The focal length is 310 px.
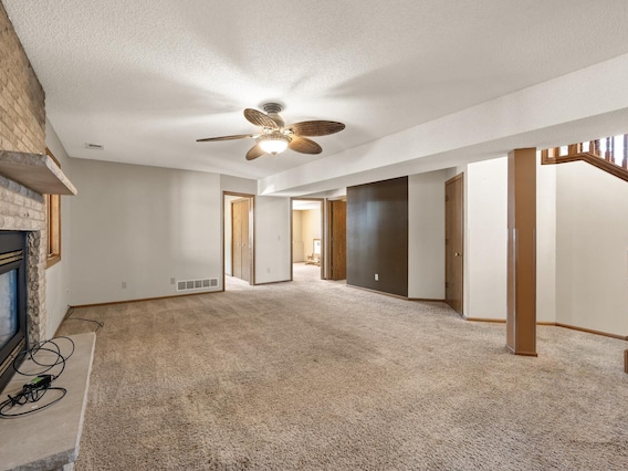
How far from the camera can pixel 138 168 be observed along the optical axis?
5529mm

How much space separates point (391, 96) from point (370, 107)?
0.91ft

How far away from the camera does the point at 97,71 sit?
2.33m

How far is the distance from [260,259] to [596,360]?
19.4 feet

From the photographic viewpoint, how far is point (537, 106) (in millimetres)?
2679

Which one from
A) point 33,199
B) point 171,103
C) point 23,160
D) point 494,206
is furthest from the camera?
point 494,206

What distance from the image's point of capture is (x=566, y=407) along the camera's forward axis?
2.31m

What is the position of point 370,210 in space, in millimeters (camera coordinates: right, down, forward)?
(1182, -520, 6626)

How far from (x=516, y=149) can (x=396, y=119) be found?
1248mm

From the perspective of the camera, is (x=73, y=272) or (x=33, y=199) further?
(x=73, y=272)

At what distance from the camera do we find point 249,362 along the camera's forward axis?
3.00 meters

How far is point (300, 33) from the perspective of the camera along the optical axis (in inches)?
76.5

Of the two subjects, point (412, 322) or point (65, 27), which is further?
point (412, 322)

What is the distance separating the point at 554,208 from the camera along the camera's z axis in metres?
4.33

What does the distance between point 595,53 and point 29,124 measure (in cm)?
404

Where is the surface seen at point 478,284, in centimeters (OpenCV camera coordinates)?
(230, 69, 449)

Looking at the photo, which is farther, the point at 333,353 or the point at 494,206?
the point at 494,206

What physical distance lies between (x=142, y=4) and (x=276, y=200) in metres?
5.98

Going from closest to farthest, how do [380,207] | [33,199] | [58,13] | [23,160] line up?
[23,160]
[58,13]
[33,199]
[380,207]

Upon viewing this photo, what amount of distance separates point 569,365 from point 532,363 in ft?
1.06

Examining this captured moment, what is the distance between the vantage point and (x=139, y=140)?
4074mm

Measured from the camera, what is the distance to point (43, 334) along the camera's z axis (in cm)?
245

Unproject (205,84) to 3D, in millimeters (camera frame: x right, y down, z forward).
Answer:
(-900, -1242, 2555)
